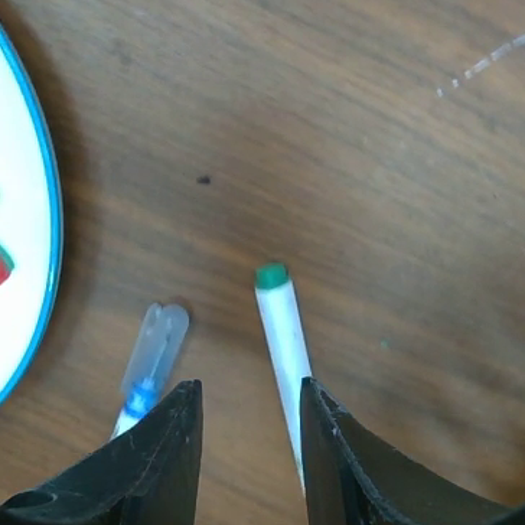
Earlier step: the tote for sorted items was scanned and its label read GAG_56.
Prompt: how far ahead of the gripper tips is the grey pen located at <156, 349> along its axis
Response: Roughly 5 centimeters

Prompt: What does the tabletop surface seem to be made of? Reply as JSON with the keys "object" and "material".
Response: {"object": "tabletop", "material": "wood or wood-look laminate"}

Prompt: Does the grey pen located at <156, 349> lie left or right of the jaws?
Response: Left

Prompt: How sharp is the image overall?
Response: Slightly soft and blurry.

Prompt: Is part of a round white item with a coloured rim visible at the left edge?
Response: Yes, part of it is.

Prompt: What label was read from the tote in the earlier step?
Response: The tote's label read GAG_56.

